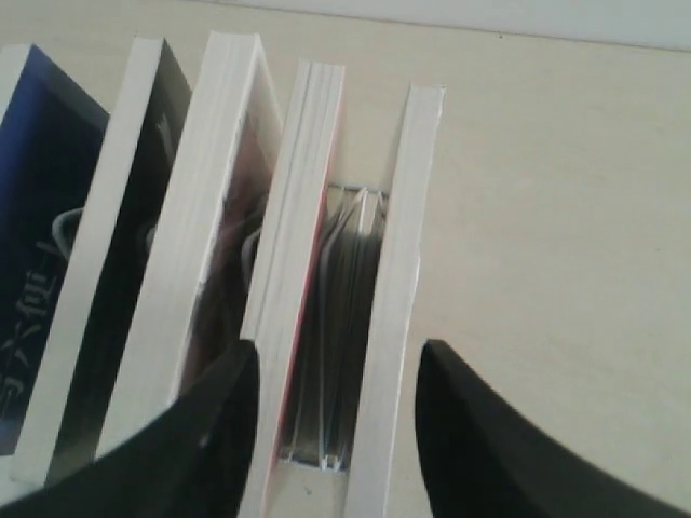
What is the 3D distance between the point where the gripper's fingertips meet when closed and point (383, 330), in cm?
3.8

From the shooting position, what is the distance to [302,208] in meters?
0.17

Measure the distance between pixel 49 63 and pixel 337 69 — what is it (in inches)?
4.32

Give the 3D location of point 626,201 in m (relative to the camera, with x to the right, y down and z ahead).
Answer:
(0.198, -0.025, 0.376)

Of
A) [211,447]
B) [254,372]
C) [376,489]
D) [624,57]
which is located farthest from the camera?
[624,57]

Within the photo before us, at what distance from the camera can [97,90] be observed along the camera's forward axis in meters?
0.43

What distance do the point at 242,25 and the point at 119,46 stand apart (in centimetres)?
10.2

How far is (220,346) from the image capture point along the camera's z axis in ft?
0.63

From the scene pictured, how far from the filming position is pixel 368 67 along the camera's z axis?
1.375 ft

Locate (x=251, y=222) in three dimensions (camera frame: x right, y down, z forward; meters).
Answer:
(-0.037, -0.006, 0.210)

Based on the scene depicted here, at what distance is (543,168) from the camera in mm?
387

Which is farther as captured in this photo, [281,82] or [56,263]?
[281,82]

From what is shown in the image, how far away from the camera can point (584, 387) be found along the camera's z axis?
13.53 inches

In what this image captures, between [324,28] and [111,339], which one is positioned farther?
[324,28]

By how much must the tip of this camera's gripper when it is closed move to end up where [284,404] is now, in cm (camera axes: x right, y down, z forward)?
(-1.7, 1.7, 3.5)

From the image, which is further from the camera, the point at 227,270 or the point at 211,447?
the point at 227,270

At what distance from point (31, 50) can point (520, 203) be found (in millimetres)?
306

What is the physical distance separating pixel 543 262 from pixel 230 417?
1.047 feet

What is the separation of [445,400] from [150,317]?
3.96 inches

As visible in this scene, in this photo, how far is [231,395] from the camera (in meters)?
0.09

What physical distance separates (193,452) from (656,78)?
0.44 metres

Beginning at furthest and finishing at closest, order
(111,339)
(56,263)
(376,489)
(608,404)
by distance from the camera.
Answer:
(608,404) → (56,263) → (111,339) → (376,489)

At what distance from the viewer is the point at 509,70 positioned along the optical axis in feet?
1.35

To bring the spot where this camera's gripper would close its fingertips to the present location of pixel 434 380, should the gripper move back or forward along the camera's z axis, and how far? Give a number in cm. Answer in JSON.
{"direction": "back", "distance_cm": 1.8}

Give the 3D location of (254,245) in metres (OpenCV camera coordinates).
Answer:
(-0.033, 0.003, 0.195)

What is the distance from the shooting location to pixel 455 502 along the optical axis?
0.09 metres

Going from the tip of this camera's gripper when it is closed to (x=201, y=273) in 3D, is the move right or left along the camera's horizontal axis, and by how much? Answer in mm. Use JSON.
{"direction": "left", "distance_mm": 44}
